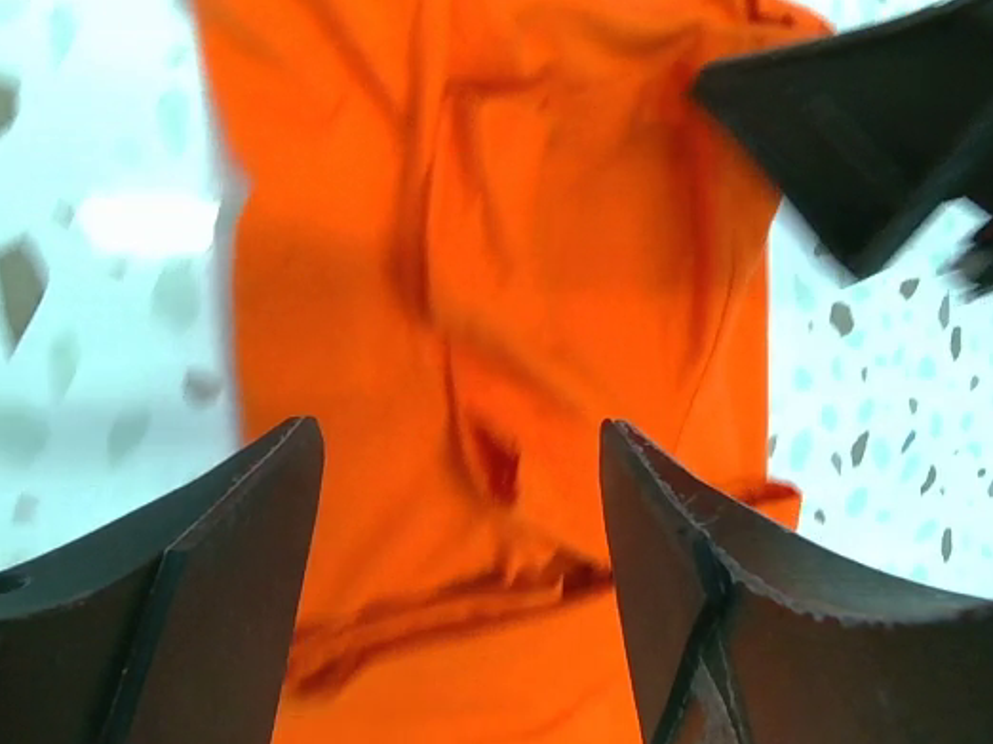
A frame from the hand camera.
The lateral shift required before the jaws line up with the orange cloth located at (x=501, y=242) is 9 mm to the right.
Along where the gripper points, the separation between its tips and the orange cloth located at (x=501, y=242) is 83 mm.
